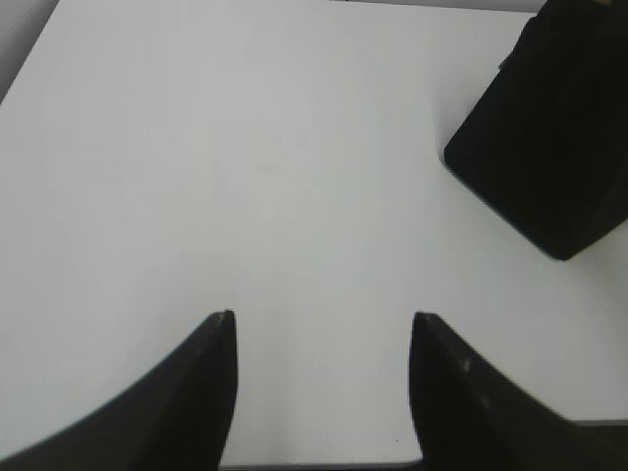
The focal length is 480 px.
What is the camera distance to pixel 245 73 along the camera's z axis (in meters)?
0.563

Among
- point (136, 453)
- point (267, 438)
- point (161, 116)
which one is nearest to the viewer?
point (136, 453)

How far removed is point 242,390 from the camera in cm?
35.5

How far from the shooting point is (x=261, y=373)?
36.4cm

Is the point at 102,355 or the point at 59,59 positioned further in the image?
the point at 59,59

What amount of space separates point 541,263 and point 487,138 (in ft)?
0.417

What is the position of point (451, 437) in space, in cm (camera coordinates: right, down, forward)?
(2.5, 4.0, 8.9)

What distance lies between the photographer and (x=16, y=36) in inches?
21.96

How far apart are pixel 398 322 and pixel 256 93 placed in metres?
0.303

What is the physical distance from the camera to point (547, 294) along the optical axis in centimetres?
43.2

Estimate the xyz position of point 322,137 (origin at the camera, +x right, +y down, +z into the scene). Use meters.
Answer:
(0.006, -0.091, 0.521)

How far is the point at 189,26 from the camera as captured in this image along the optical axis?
0.604 meters

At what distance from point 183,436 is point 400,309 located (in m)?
0.344

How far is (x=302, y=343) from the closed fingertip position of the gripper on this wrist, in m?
0.270

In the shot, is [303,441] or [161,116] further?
[161,116]

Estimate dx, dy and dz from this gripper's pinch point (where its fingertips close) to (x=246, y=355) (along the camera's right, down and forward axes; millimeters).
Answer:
(-56, 70, 250)

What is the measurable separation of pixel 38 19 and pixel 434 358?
2.186 ft

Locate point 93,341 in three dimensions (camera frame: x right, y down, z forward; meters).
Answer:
(-0.167, 0.090, 0.363)

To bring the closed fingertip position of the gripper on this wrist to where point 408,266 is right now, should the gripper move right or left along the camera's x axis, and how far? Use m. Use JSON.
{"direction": "right", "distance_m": 0.080}

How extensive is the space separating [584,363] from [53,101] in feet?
1.809

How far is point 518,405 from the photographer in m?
0.078

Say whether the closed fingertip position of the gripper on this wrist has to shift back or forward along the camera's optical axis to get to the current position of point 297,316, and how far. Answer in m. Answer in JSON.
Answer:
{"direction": "forward", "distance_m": 0.275}

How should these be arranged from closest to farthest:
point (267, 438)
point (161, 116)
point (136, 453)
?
point (136, 453)
point (267, 438)
point (161, 116)

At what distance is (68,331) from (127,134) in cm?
20.6

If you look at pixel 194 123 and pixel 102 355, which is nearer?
pixel 102 355

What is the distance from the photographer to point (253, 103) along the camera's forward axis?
1.757ft

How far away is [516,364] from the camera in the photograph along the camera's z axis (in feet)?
1.268
